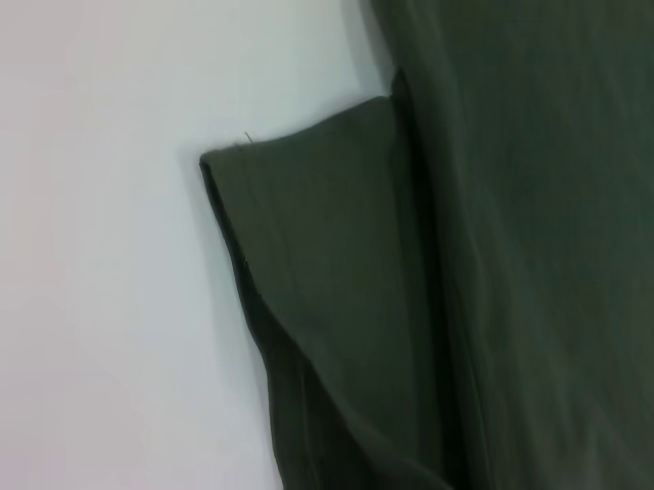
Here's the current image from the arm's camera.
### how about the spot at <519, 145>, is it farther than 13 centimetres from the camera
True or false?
true

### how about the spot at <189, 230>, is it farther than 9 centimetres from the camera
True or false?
true

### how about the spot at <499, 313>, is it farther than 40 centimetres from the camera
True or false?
false

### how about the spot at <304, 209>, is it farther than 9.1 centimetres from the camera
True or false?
true

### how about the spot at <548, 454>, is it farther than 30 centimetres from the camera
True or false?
false

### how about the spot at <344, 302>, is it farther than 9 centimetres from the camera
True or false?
true

